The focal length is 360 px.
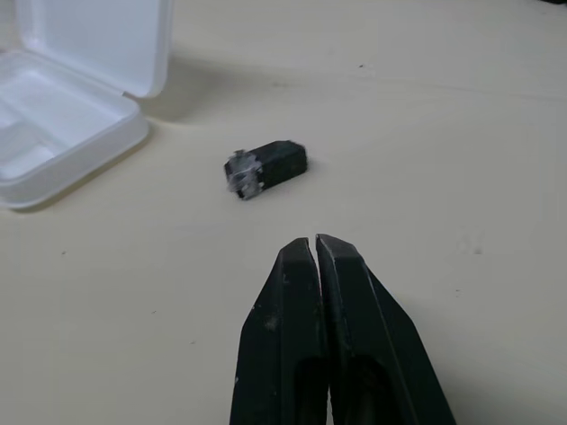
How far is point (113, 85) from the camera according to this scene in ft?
0.721

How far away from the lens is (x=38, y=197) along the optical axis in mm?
173

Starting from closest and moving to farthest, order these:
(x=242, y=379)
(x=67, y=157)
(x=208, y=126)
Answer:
(x=242, y=379) < (x=67, y=157) < (x=208, y=126)

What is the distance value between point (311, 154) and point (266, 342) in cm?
13.9

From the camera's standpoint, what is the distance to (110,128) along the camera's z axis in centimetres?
19.4

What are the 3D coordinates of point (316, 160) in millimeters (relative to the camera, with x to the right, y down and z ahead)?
(17, -27, 185)

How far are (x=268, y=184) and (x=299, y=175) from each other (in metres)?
0.018

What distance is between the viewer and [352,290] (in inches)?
2.72

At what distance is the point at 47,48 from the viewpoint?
248 millimetres

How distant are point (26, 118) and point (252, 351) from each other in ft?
0.792

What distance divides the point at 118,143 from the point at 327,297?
17.1cm

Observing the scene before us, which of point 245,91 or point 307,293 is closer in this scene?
point 307,293

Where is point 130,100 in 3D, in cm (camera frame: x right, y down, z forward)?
(-9.3, -6.8, 21.1)

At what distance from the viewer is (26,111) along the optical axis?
0.227 metres

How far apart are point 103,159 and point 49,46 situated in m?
0.123

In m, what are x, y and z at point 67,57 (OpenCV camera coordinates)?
(-0.148, -0.106, 0.238)

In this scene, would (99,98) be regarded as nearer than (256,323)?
No

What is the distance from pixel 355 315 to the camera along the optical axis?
0.211ft

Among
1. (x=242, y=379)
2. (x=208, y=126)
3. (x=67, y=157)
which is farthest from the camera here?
(x=208, y=126)

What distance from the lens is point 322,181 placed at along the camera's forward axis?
0.174m

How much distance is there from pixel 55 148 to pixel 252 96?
0.404ft

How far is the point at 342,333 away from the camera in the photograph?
0.063m

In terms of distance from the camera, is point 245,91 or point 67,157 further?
point 245,91
